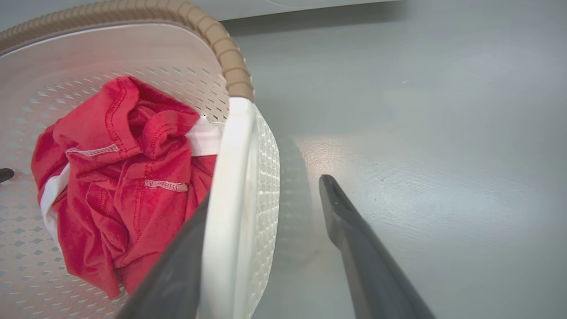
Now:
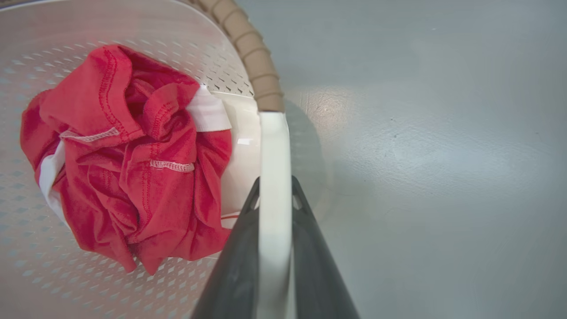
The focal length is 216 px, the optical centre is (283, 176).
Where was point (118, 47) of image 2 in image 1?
[129, 77]
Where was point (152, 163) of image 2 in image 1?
[147, 182]
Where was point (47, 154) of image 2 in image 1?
[53, 175]
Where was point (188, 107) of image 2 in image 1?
[186, 134]
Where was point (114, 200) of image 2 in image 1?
[107, 219]
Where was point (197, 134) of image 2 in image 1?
[193, 157]
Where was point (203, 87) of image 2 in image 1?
[202, 117]
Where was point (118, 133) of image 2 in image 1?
[117, 149]
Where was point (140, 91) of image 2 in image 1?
[142, 115]
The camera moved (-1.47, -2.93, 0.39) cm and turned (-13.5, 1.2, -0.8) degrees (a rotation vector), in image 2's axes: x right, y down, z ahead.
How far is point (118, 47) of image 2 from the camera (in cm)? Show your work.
In image 1: (129, 77)
Lens distortion: too large to triangulate
Depth ≈ 14.9 cm
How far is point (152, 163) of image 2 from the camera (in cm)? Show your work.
In image 1: (147, 182)
Lens distortion: small
Without the rotation = (147, 182) rotated by (13.5, -1.2, 0.8) degrees = (138, 128)
Disparity in y = 128 - 163 = -35 px
Pixels from centre = 128 - 176 = -48 px
Depth = (focal length × move down - pixels from centre × move ahead) / disparity = (216 × (-2.93) - (-48) × 0.39) / (-35) = (-632.88 - (-18.72)) / (-35) = -614.16 / (-35) = 17.5 cm
